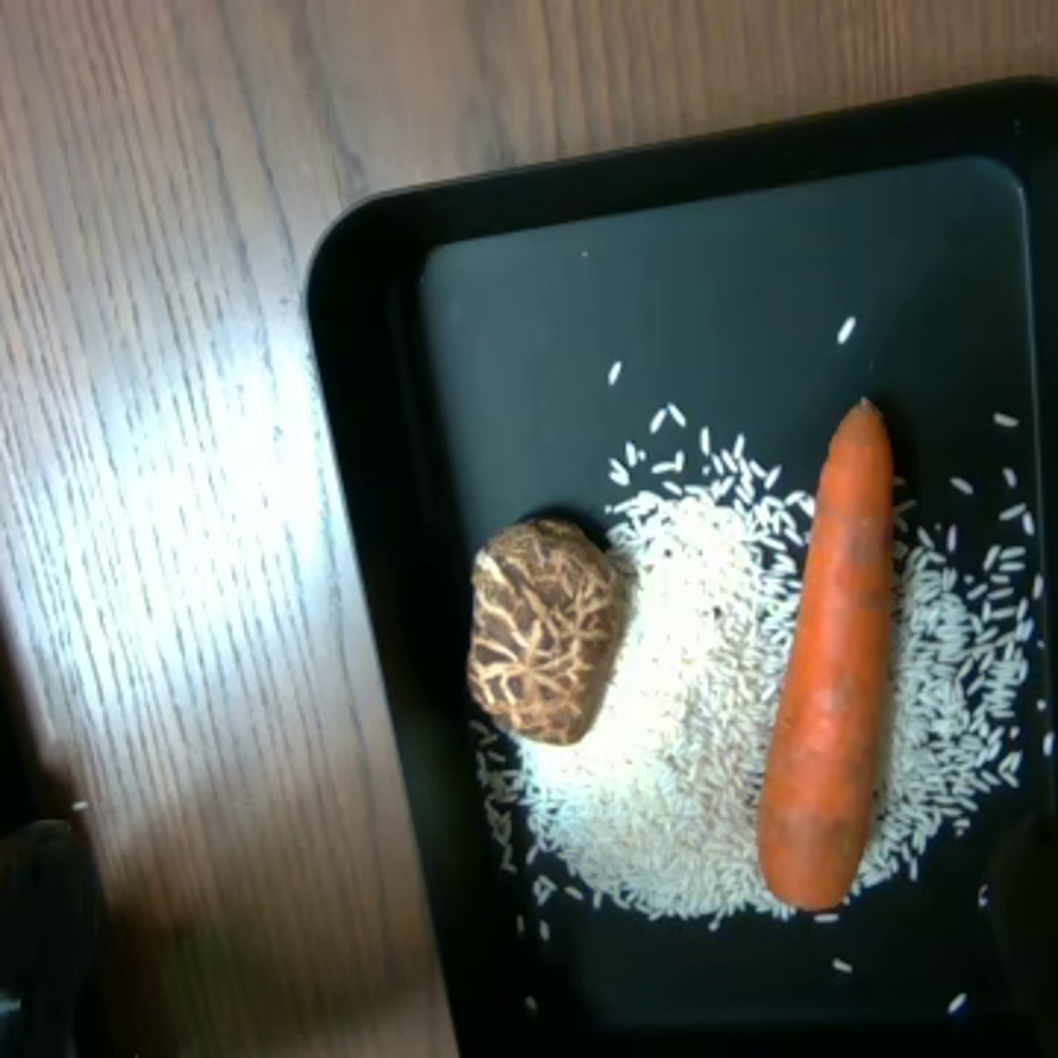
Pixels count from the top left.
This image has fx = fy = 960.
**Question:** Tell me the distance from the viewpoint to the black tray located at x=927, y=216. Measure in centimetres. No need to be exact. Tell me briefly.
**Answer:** Roughly 24 cm.

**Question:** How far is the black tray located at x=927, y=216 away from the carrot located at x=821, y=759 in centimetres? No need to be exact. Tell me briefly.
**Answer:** ~14 cm

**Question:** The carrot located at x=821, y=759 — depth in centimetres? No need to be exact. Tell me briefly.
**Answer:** 25 cm.

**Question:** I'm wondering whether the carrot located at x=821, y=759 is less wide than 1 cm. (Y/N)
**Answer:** N.

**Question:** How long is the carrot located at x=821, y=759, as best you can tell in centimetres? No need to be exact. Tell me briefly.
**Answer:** 13 cm or so.

